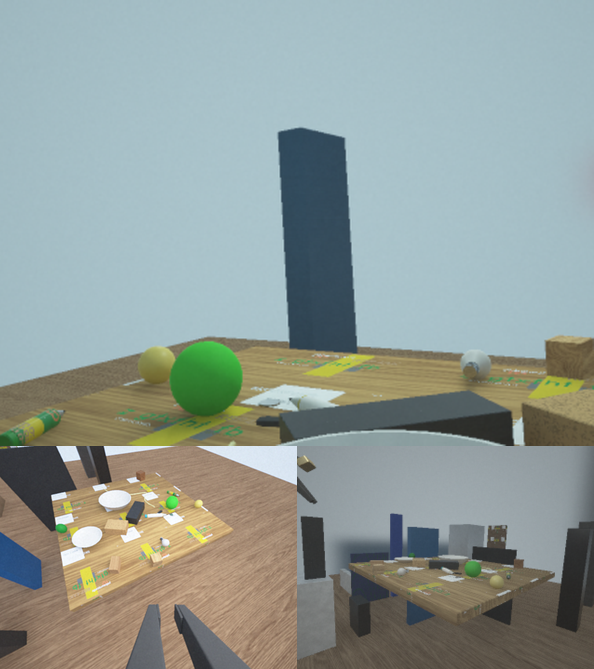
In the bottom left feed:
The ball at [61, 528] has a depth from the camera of 19.5 in.
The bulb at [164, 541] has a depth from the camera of 18.5 in.
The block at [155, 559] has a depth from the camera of 16.2 in.
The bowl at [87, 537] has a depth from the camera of 20.1 in.
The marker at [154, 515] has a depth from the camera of 23.2 in.
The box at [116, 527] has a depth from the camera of 19.8 in.
